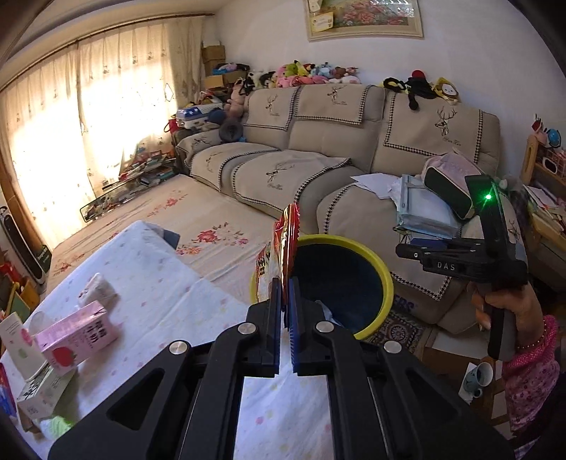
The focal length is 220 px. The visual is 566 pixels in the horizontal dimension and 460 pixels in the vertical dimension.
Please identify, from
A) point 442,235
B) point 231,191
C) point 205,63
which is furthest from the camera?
point 205,63

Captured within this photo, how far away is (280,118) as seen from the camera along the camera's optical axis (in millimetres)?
1675

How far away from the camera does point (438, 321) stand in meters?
0.75

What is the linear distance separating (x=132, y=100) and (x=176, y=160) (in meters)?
1.00

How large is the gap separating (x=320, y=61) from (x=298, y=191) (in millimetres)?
1341

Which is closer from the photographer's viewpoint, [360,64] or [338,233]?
[338,233]

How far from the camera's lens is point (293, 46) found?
1485mm

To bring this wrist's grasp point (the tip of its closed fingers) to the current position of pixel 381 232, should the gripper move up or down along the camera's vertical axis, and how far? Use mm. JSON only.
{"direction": "up", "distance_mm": 39}

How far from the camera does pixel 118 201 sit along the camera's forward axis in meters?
1.86

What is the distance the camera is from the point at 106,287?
24.8 centimetres

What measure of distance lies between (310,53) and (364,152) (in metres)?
1.12

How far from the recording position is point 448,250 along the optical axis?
186 mm

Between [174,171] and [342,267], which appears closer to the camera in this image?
[342,267]

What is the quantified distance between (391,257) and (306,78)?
1.55 metres

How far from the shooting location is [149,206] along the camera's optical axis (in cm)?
170.1

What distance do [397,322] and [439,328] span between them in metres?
0.23

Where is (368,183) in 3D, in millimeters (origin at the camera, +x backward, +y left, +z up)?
(-1002, -434, 248)

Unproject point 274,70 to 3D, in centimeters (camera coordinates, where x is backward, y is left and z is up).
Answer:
(-176.0, 6.6, 165.3)

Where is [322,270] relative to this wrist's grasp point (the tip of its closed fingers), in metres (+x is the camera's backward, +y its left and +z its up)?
(-0.320, -0.087, -0.043)

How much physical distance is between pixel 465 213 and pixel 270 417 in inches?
37.26

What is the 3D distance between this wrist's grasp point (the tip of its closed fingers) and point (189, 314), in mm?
186

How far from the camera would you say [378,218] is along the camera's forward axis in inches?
32.14

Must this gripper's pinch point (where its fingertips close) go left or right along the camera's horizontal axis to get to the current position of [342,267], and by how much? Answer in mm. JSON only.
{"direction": "right", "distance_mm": 126}

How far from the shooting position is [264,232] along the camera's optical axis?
1247mm

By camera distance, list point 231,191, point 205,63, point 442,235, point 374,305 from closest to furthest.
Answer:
point 374,305
point 442,235
point 231,191
point 205,63

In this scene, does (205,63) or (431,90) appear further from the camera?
(205,63)

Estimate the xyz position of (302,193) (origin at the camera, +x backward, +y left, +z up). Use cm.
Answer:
(-105.9, -10.6, 19.5)
